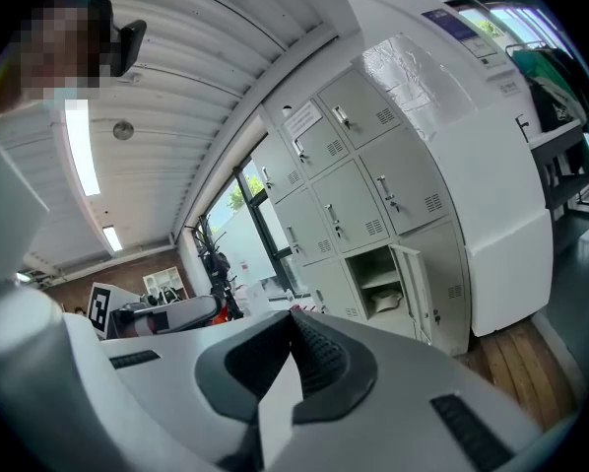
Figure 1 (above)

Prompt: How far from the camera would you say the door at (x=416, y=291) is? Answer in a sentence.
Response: Looking through the camera, the door at (x=416, y=291) is about 1.6ft away.

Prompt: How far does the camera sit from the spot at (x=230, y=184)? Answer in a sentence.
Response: The spot at (x=230, y=184) has a depth from the camera of 7.5ft.

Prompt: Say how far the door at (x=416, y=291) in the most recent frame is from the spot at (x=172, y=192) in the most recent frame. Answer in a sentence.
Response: A string stretched from the door at (x=416, y=291) in the most recent frame to the spot at (x=172, y=192) in the most recent frame would measure 11.1ft.

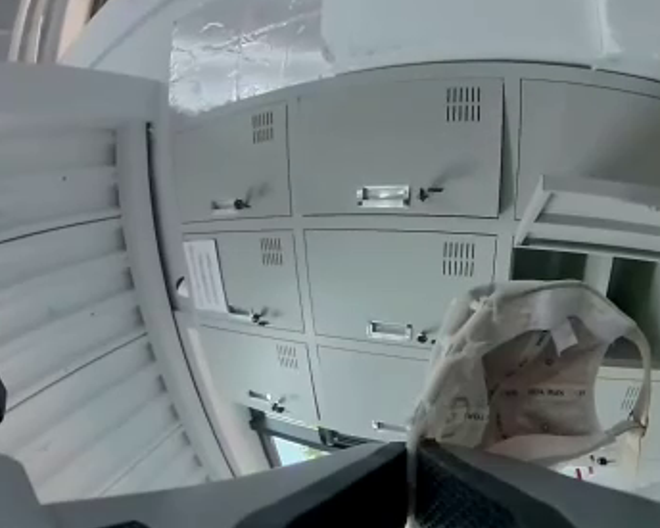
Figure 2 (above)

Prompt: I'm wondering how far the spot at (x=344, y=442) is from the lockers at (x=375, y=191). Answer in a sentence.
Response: The lockers at (x=375, y=191) and the spot at (x=344, y=442) are 5.7ft apart.

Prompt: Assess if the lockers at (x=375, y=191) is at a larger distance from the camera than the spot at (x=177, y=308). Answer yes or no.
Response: no

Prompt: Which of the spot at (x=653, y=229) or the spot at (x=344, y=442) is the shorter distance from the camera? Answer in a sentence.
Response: Out of the spot at (x=653, y=229) and the spot at (x=344, y=442), closest to the camera is the spot at (x=653, y=229).

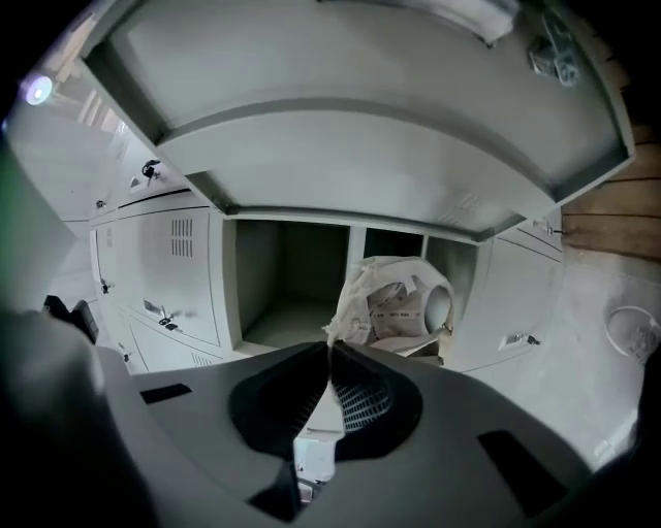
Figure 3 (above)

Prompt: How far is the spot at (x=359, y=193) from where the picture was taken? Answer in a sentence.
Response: The spot at (x=359, y=193) appears at a camera distance of 0.5ft.

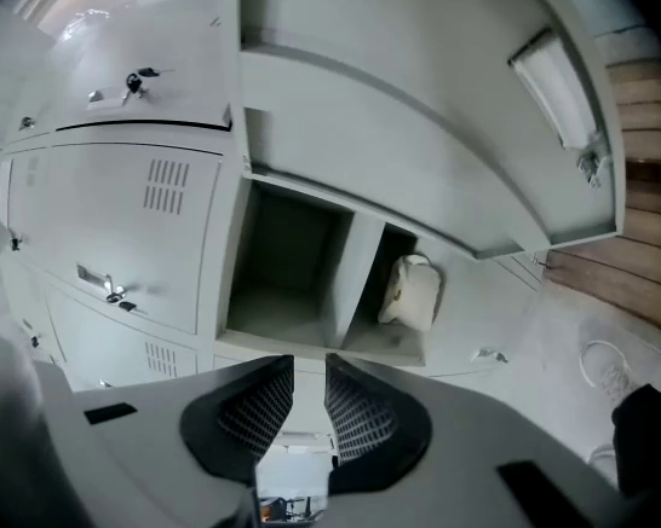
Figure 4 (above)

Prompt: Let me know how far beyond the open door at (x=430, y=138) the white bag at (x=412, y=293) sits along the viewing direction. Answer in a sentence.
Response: The distance from the camera to the white bag at (x=412, y=293) exceeds that to the open door at (x=430, y=138) by 1.0ft.

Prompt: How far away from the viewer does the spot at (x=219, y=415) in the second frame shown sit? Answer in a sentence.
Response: Relative to the camera, the spot at (x=219, y=415) in the second frame shown sits at a depth of 6.1ft.

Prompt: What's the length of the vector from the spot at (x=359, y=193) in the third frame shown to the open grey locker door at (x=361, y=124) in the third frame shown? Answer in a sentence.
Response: Measured point to point, the spot at (x=359, y=193) in the third frame shown and the open grey locker door at (x=361, y=124) in the third frame shown are 0.3ft apart.

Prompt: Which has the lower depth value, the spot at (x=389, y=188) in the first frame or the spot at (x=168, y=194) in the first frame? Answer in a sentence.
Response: When the spot at (x=389, y=188) in the first frame and the spot at (x=168, y=194) in the first frame are compared by distance to the camera, the closer is the spot at (x=389, y=188) in the first frame.

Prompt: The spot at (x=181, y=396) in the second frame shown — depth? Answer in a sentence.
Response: The range from the camera to the spot at (x=181, y=396) in the second frame shown is 5.8ft.

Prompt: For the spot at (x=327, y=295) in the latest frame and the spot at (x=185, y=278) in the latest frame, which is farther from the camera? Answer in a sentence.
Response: Between the spot at (x=327, y=295) in the latest frame and the spot at (x=185, y=278) in the latest frame, the more distant from the lens is the spot at (x=327, y=295) in the latest frame.

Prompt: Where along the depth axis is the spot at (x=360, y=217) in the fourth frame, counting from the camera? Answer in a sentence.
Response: The estimated depth of the spot at (x=360, y=217) in the fourth frame from the camera is 1.2ft.

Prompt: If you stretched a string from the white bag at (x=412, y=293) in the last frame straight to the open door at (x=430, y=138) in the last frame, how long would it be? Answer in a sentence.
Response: From the white bag at (x=412, y=293) in the last frame to the open door at (x=430, y=138) in the last frame it is 1.1ft.

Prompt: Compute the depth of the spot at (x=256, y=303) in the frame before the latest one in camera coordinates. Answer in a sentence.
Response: The spot at (x=256, y=303) in the frame before the latest one lies at roughly 1.2ft from the camera.

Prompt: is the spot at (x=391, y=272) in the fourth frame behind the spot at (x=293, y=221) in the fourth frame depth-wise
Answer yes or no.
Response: no

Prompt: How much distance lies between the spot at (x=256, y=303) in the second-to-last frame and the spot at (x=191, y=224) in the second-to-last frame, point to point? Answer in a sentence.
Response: The distance separating the spot at (x=256, y=303) in the second-to-last frame and the spot at (x=191, y=224) in the second-to-last frame is roughly 0.8ft.

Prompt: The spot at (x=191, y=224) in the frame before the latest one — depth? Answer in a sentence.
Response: The image puts the spot at (x=191, y=224) in the frame before the latest one at a depth of 0.7ft.

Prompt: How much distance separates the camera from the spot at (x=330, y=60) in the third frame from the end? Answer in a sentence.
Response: From the lens, the spot at (x=330, y=60) in the third frame from the end is about 1.7ft away.

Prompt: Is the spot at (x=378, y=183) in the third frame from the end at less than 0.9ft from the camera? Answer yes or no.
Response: no

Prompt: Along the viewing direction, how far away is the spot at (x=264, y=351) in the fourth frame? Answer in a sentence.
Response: The spot at (x=264, y=351) in the fourth frame appears at a camera distance of 0.8ft.

